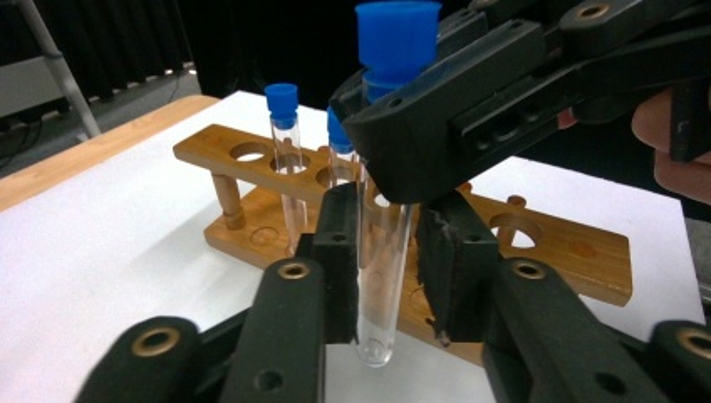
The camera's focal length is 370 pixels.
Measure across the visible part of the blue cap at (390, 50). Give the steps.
True span ≈ 1.4 cm
Endpoints: (359, 52), (435, 48)
Span in pixels = sqrt((435 - 359)^2 + (52 - 48)^2) = 76 px
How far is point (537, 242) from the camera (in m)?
0.162
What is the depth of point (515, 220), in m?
0.171
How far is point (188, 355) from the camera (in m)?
0.055
